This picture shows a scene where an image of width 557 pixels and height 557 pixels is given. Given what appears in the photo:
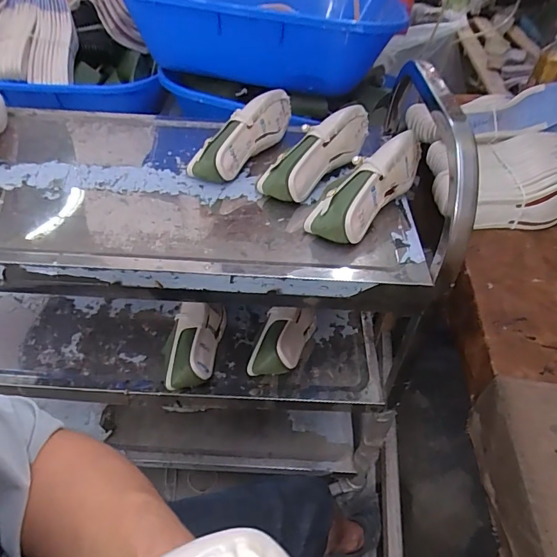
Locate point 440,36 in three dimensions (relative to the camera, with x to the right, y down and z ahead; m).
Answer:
(0.534, -0.801, 1.402)

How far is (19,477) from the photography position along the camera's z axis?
0.276 meters

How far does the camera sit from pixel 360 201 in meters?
0.540

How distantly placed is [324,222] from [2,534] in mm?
437

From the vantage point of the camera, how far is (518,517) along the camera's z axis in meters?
0.377

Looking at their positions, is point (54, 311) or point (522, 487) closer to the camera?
point (522, 487)

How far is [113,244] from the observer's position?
22.10 inches

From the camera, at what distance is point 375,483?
3.321ft

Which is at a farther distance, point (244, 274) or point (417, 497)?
point (417, 497)

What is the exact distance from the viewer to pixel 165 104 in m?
0.918

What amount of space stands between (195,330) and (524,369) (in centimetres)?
49.0

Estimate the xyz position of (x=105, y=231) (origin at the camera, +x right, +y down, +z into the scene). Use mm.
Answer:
(-237, -65, 583)

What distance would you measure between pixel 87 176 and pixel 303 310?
1.419 ft

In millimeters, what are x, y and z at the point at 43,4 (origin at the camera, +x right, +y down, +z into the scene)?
(-584, -681, 1053)

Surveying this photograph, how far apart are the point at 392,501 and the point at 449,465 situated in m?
0.263

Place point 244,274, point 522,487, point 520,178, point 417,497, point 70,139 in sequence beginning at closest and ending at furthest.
point 522,487 → point 244,274 → point 520,178 → point 70,139 → point 417,497

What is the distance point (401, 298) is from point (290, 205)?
215 millimetres

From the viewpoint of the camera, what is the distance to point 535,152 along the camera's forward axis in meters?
0.670

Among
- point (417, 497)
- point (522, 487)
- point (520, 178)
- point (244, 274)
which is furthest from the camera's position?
point (417, 497)

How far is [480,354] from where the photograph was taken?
1.648 feet

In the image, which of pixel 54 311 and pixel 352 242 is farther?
pixel 54 311

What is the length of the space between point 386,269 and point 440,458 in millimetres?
766

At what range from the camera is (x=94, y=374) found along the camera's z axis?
2.453 ft
